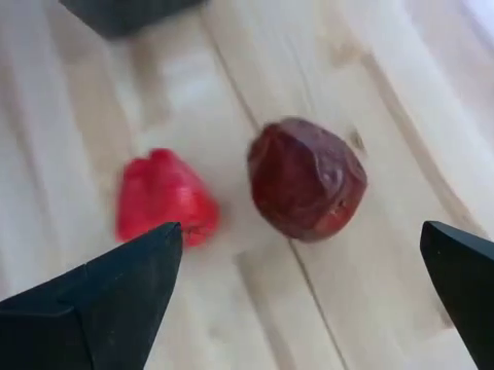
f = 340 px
Is the gap between the fingertips and the maroon pepper smaller than 0.2 metres? (Y/N)
Answer:
Y
